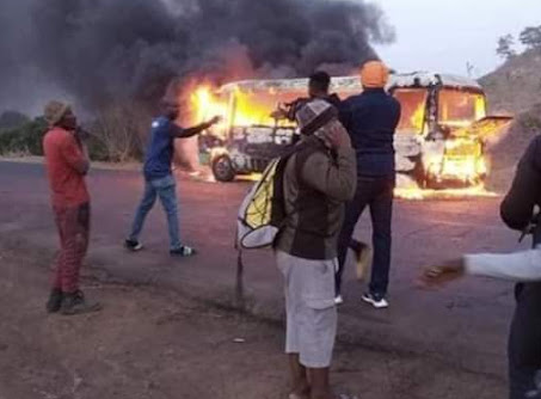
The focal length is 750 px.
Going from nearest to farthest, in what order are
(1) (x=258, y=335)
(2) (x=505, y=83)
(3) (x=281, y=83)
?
(1) (x=258, y=335) → (3) (x=281, y=83) → (2) (x=505, y=83)

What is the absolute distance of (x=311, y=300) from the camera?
3737mm

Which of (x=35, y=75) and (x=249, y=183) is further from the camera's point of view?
(x=35, y=75)

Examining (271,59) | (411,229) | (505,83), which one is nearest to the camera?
(411,229)

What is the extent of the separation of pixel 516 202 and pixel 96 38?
963 inches

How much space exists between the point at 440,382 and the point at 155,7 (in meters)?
23.5

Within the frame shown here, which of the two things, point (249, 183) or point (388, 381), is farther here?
point (249, 183)

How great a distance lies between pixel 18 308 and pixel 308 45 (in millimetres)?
18853

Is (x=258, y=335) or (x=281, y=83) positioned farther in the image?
(x=281, y=83)

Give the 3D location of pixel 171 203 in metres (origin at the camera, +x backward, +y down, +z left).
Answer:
(-7.32, 0.04, 0.96)

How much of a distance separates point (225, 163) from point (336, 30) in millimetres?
10403

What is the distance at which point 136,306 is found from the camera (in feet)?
19.9

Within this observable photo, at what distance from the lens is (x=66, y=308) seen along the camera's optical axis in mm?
5977

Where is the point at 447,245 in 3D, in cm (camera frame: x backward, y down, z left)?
(-811, 50, -191)

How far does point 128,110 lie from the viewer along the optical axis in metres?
23.5

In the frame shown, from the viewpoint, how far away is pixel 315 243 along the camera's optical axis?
12.2ft

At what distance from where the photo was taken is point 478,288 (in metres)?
6.01

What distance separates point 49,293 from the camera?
21.9 ft

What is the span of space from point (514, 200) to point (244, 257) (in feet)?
15.7

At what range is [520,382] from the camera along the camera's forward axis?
2732mm

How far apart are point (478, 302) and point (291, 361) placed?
7.04 feet

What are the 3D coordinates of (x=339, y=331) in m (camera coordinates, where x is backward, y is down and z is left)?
(-5.01, 0.88, -0.46)

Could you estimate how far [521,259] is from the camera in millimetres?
2395
